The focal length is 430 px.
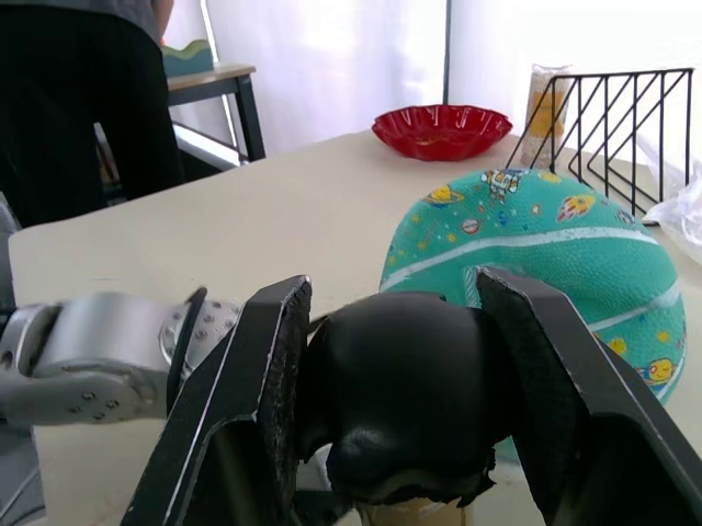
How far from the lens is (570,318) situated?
0.068 m

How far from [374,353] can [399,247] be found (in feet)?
0.546

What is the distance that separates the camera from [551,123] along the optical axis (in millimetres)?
587

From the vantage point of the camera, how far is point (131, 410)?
0.722 feet

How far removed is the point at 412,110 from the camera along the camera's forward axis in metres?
0.812

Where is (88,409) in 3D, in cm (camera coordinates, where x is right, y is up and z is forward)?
(-13.6, -7.8, 21.7)

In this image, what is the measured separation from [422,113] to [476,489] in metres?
0.819

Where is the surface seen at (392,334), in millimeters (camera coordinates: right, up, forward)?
(7, -14, 76)

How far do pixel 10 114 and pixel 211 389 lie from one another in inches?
42.10

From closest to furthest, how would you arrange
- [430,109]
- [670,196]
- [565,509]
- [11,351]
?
[565,509]
[11,351]
[670,196]
[430,109]

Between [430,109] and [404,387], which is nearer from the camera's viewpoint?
[404,387]

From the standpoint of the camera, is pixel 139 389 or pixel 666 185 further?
pixel 666 185

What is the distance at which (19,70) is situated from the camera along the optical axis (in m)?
0.834

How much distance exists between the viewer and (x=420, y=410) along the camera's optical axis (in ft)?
0.223

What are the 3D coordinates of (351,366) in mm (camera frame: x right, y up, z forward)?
(0, -19, 74)

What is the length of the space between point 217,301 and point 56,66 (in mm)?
908

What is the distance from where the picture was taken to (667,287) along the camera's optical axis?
168 mm

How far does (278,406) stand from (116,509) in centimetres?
26.0

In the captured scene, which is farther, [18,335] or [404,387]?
[18,335]

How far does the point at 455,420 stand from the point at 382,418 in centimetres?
1.2

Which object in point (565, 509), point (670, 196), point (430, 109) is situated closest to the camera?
point (565, 509)

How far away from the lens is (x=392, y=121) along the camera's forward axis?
0.789 metres

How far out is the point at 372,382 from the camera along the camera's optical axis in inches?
2.80
